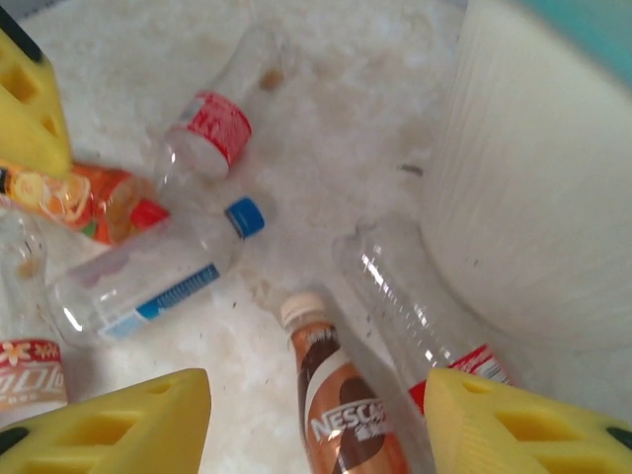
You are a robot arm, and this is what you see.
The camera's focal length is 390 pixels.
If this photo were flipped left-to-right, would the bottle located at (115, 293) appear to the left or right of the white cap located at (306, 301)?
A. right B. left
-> A
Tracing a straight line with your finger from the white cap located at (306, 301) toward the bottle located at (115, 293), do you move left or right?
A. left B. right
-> A
